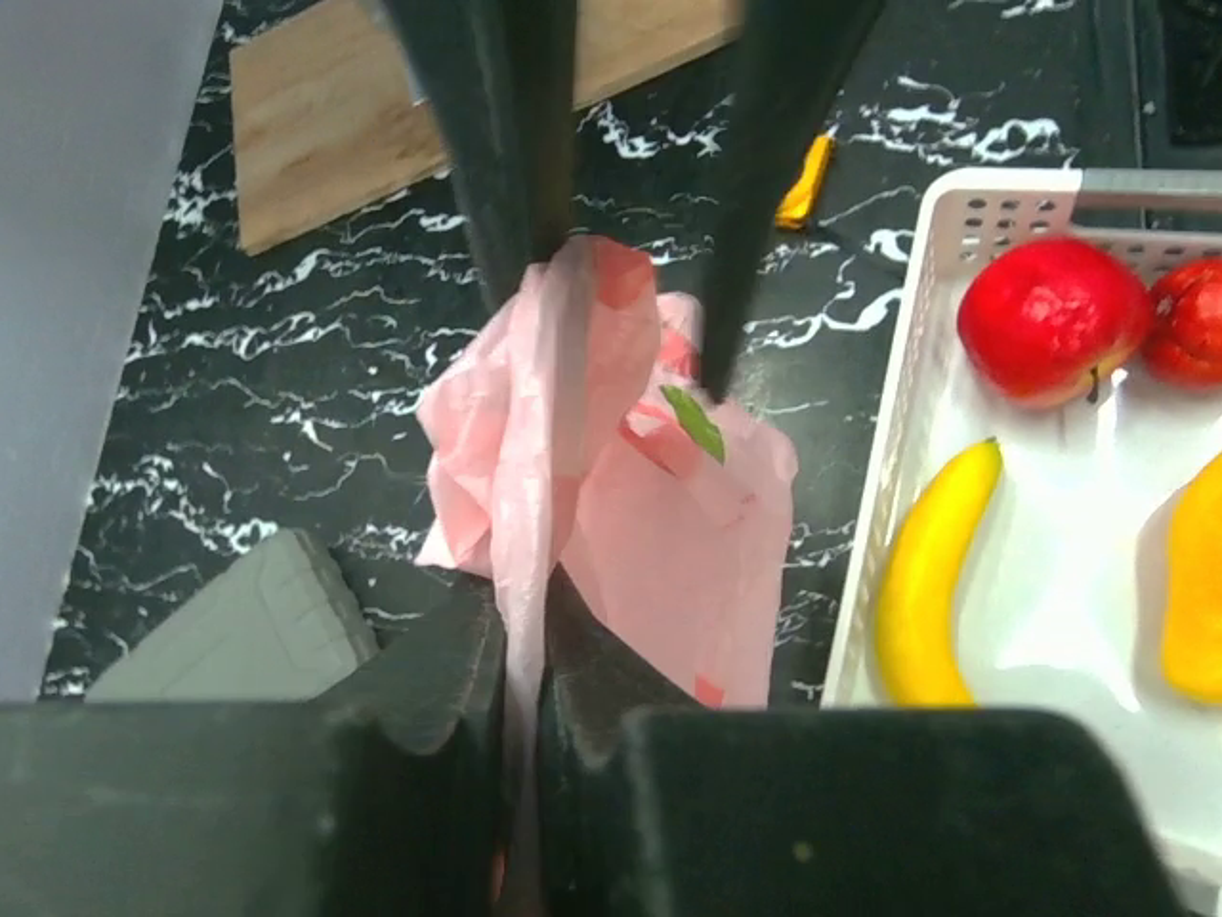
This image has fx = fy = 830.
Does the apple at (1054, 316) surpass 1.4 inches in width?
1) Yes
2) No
1
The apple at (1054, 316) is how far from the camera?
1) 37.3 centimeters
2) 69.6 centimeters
1
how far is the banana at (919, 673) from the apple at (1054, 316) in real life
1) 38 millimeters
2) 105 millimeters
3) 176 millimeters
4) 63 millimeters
3
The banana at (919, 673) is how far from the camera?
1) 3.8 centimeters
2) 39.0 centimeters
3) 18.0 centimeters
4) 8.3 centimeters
2
